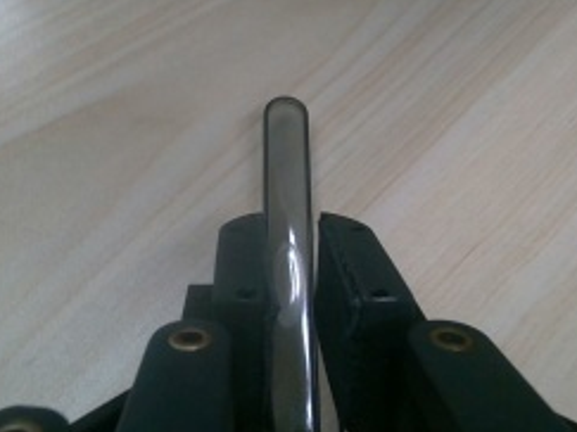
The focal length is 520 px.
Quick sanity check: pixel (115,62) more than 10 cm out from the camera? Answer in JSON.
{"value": true}
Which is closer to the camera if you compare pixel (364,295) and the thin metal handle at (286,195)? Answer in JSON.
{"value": "pixel (364,295)"}
